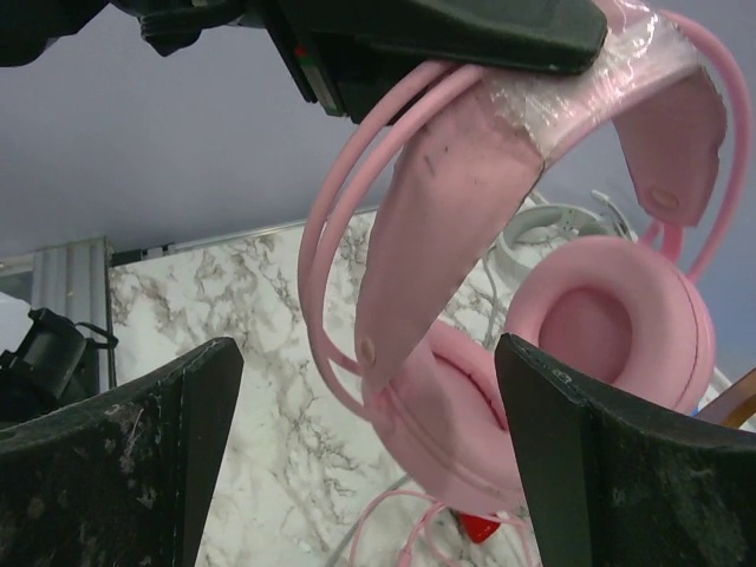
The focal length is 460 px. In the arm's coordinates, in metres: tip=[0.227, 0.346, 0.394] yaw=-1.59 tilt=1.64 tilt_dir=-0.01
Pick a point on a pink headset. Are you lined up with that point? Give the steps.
Pink headset: at (610, 306)
Spot straight below the gripper: (362, 355)
Offset right in the image ~ 0.106 m
Offset up in the image ~ 0.043 m
Image right, in the arm's axes = (cos(yaw), sin(yaw)) = (cos(-1.59), sin(-1.59)) = (-0.019, -1.000)
Image up, in the arm's axes = (-sin(yaw), cos(yaw)) = (1.000, -0.019)
Move = offset right * image right + offset up * image up = 0.106 * (-0.019, -1.000) + 0.043 * (1.000, -0.019) = (0.041, -0.107) m
New position = tip + move = (0.227, 0.346) + (0.041, -0.107) = (0.268, 0.239) m
Distance to move = sqrt(0.041**2 + (-0.107)**2) = 0.115 m
Lined up (within 0.02 m)? 0.115 >= 0.02, so no
